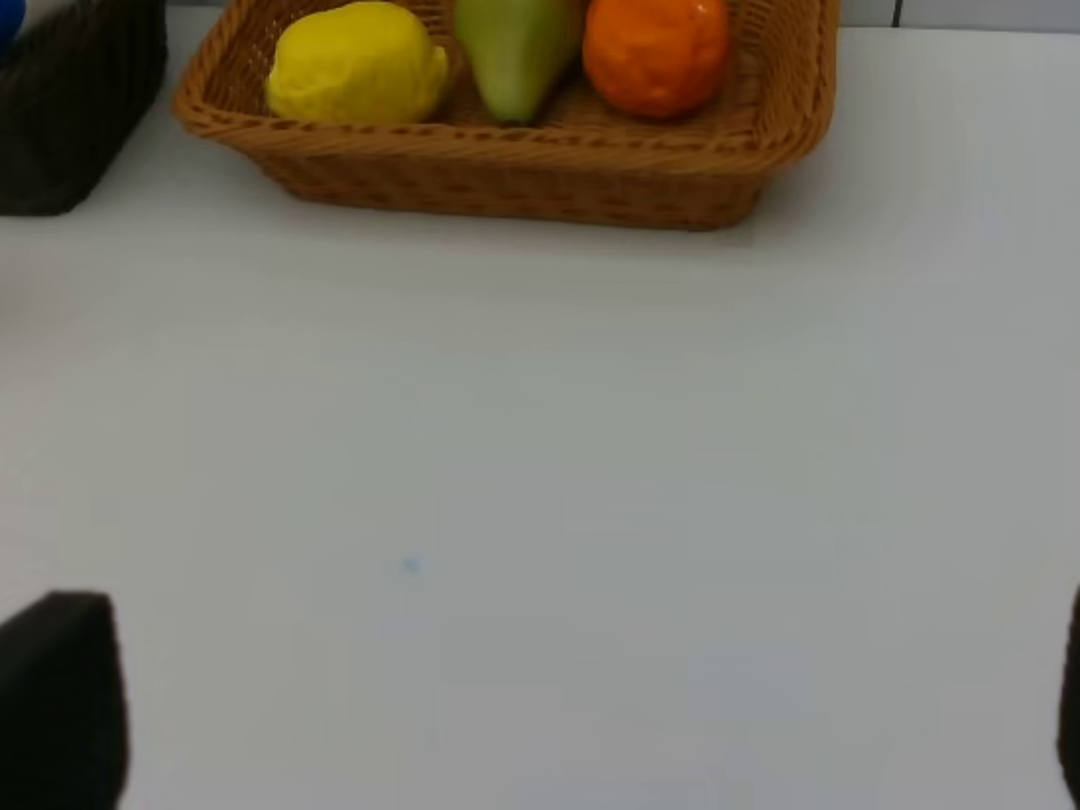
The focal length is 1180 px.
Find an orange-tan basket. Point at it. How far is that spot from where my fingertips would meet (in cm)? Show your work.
Where the fingertips would meet: at (604, 648), depth ≈ 12.0 cm
Orange-tan basket: at (504, 173), depth ≈ 53.9 cm
Ahead = object depth − fingertip depth = 53.9 − 12.0 = 41.9 cm
Right of the fingertips ≈ -2.9 cm
Down from the fingertips ≈ -10.8 cm
Total distance = √(ahead² + right² + down²) = √(41.9² + (-2.9)² + (-10.8)²) = 43.4 cm
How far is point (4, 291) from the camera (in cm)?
57.4
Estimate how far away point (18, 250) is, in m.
0.594
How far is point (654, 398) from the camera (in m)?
0.495
